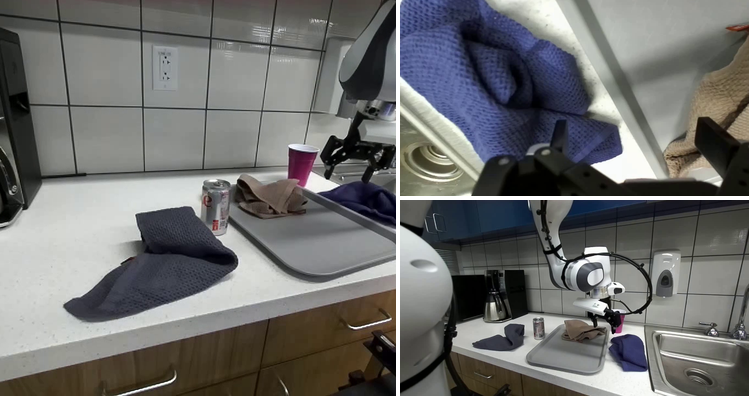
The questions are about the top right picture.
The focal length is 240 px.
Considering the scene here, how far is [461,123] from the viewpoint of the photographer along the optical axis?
0.772ft

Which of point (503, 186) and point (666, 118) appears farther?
point (666, 118)

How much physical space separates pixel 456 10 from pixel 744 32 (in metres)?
0.241

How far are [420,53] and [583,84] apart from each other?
13.4 cm

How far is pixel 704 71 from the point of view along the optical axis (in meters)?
0.228

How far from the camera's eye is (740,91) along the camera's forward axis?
0.204 metres

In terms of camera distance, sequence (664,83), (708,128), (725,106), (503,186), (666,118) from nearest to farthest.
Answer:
(503,186) < (708,128) < (725,106) < (664,83) < (666,118)

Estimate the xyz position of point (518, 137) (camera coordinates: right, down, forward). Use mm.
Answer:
(-46, 33, 197)

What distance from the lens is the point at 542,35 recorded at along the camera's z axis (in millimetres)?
208

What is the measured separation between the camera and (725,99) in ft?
0.683

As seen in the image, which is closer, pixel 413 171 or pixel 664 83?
pixel 664 83

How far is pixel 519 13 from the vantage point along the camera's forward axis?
0.197m

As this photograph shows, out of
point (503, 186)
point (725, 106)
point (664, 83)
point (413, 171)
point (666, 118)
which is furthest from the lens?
point (413, 171)

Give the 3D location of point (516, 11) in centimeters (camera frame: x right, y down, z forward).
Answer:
(-4.7, -7.0, 19.7)

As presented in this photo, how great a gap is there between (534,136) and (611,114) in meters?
0.087

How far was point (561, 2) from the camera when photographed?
177 millimetres

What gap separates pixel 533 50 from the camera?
189 mm

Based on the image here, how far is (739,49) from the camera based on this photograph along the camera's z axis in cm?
20.1

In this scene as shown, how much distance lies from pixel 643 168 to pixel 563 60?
8.02 inches

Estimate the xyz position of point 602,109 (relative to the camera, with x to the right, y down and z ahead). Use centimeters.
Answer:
(3.0, 1.2, 25.5)

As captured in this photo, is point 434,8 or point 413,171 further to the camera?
point 413,171

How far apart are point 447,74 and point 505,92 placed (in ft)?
0.137

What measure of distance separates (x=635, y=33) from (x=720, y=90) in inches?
3.60
